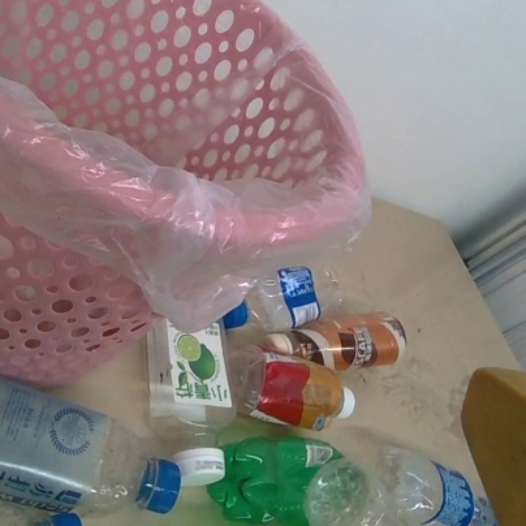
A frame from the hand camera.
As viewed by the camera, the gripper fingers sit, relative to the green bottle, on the left.
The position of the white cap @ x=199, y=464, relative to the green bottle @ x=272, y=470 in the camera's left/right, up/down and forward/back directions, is 2.2 in left, 0.6 in up and 0.7 in back.
